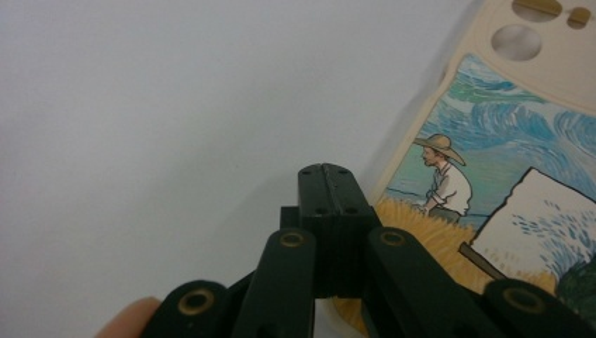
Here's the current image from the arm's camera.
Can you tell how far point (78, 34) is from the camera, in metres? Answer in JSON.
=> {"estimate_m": 0.177}
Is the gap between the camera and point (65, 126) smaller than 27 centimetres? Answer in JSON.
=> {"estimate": true}
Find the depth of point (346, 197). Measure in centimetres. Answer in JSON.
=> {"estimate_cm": 8.6}
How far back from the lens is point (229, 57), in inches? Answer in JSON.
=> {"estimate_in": 6.2}
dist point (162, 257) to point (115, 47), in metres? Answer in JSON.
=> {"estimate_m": 0.123}
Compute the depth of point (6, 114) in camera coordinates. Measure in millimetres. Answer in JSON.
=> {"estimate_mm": 159}
